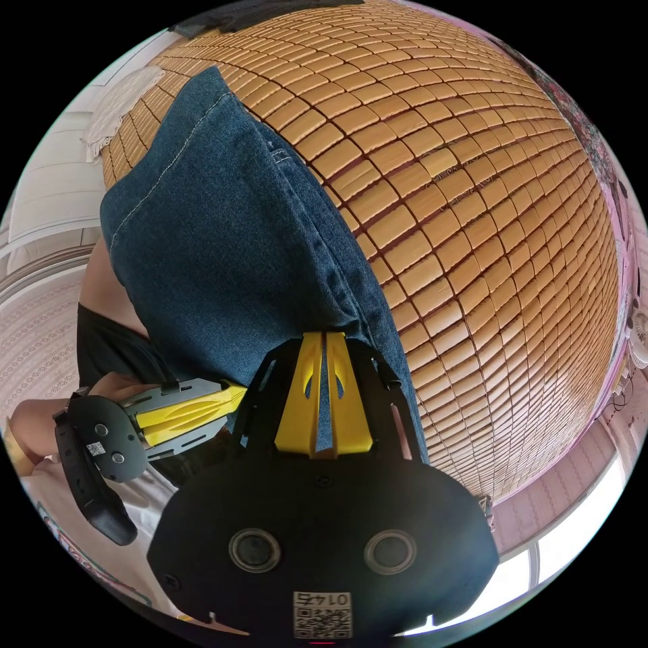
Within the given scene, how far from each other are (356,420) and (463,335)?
0.155m

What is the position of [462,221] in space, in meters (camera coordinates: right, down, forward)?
(0.118, -0.095, 0.120)

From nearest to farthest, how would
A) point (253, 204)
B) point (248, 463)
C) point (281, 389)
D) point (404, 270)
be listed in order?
1. point (248, 463)
2. point (281, 389)
3. point (253, 204)
4. point (404, 270)

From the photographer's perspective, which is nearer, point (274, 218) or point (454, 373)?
point (274, 218)

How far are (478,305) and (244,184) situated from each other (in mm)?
223

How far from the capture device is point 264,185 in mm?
104

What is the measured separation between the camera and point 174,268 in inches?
4.98

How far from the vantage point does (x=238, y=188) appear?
0.105 meters

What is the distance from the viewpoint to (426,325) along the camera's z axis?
0.157 metres

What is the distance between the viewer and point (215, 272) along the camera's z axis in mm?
129

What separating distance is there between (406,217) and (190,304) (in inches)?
7.65

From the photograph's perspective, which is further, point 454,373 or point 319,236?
point 454,373

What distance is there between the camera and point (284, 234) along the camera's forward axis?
4.66 inches

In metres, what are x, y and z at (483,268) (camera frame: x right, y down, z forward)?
(0.146, -0.057, 0.132)

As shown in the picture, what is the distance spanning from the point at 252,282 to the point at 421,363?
0.168m

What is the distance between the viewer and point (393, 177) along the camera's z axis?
115mm

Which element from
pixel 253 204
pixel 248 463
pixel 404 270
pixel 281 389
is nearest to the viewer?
pixel 248 463

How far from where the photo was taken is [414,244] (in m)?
0.134

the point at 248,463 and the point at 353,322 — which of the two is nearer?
the point at 248,463

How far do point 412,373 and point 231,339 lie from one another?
175 mm

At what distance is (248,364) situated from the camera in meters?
0.160

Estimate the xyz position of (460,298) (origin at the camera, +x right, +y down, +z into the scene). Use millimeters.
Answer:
(123, -30, 145)

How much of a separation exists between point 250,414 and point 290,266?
3.88 inches
